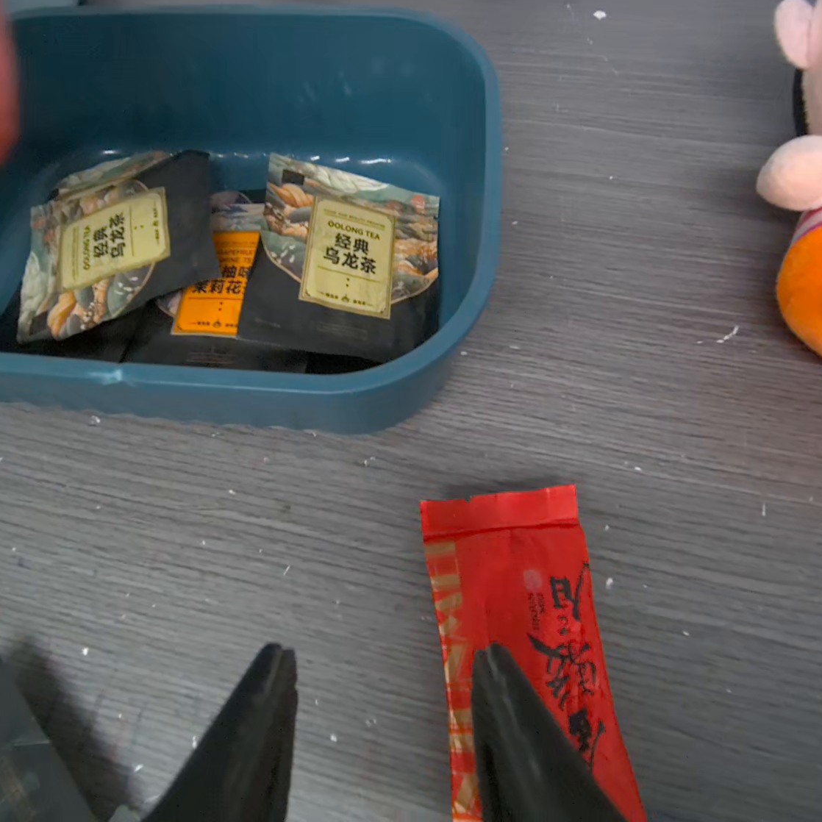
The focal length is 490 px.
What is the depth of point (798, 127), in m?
0.219
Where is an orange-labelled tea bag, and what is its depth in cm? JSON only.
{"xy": [220, 283], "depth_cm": 19.8}
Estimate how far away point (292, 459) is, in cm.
19.4
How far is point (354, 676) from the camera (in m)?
0.161
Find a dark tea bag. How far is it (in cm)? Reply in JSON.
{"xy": [351, 256], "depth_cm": 20.1}
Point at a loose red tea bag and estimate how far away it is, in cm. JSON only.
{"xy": [522, 590], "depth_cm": 15.6}
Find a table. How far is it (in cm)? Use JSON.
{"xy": [705, 475], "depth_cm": 18.0}
